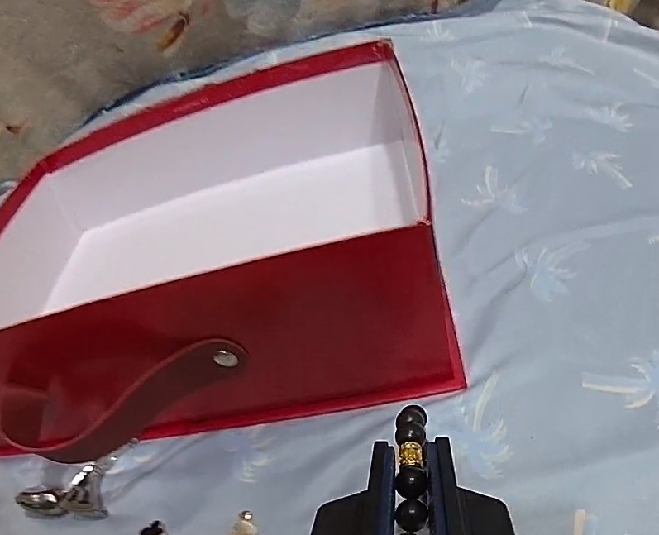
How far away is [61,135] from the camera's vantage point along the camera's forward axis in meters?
0.62

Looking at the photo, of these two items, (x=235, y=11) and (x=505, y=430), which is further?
(x=235, y=11)

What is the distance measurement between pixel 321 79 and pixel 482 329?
0.768ft

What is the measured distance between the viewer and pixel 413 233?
173mm

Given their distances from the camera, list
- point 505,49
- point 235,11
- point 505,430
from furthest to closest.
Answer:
point 235,11 → point 505,49 → point 505,430

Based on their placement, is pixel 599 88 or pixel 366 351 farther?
pixel 599 88

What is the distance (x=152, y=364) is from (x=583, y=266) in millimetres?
227

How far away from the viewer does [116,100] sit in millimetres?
593

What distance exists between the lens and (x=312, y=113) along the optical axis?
0.40 m

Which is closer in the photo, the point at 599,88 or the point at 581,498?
the point at 581,498

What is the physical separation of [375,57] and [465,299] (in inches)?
8.08

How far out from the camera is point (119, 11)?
500 millimetres

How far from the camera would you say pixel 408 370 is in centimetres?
22.3

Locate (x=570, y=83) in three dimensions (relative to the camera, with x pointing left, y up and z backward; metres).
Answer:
(-0.209, 0.173, -0.406)

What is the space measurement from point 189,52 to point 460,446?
0.54 meters

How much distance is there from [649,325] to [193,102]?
1.169 ft

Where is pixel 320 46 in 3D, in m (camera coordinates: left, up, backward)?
(0.016, 0.235, -0.510)

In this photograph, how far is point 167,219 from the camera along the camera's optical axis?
42.2cm

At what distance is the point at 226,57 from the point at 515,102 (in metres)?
0.34

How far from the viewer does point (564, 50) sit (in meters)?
0.43

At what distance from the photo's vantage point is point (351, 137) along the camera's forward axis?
407 millimetres

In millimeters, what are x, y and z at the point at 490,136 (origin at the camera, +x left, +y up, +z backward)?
(-125, 107, -386)

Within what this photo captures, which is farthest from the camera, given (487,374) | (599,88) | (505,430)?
(599,88)
